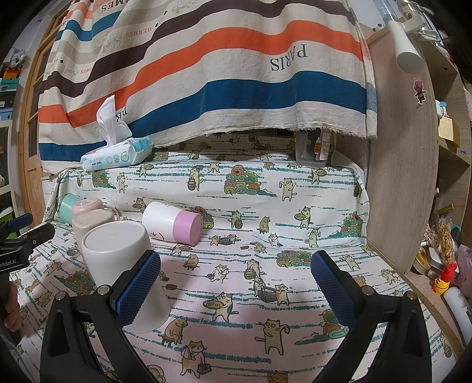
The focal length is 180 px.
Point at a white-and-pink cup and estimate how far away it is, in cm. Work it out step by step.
Location: (173, 222)
Opposite edges: (167, 241), (175, 206)
Apparent size = sqrt((175 - 167)**2 + (241 - 206)**2) = 36 px
True size ~ 7.0 cm
Distance from the camera = focal length * true size / apparent size = 180 * 7.0 / 36 = 35.0 cm
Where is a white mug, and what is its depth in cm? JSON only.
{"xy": [117, 253], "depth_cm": 12.6}
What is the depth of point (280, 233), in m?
0.409
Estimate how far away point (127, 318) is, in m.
0.061
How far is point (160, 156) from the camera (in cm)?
48.0
